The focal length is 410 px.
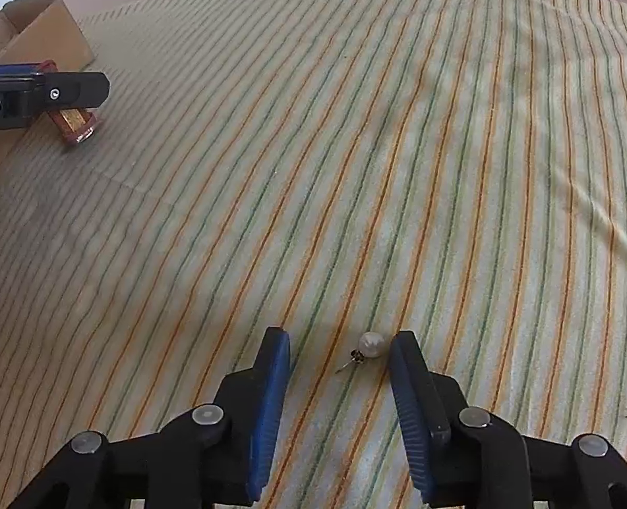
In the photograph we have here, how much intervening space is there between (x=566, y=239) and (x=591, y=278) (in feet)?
0.06

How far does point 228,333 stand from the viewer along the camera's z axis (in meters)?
0.14

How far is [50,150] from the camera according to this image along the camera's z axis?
0.22 meters

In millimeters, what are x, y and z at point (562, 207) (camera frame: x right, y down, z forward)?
(96, -17, 135)

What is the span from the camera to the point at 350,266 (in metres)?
0.14

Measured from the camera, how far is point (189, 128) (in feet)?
0.63

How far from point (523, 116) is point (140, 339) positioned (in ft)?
0.62

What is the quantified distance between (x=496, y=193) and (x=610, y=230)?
0.05 m

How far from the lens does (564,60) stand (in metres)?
0.17

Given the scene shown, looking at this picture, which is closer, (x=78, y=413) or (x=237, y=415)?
(x=237, y=415)

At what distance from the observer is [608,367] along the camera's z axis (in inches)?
4.22

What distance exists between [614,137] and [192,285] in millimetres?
196

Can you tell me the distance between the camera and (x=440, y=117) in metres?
0.16

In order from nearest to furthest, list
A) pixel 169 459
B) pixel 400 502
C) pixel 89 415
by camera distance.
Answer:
pixel 169 459 < pixel 400 502 < pixel 89 415

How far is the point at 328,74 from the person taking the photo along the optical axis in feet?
0.63

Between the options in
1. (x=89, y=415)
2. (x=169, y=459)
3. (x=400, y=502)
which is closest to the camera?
(x=169, y=459)

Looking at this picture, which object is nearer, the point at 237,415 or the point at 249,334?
the point at 237,415

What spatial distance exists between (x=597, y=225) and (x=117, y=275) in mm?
197

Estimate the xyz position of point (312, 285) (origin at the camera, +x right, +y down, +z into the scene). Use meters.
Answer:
(0.000, 0.011, 0.143)

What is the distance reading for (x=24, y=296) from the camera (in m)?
0.17

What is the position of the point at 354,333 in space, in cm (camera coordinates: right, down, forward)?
(1.3, 2.6, 13.2)

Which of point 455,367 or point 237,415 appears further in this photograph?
point 455,367

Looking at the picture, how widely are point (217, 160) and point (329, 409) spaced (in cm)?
11.8
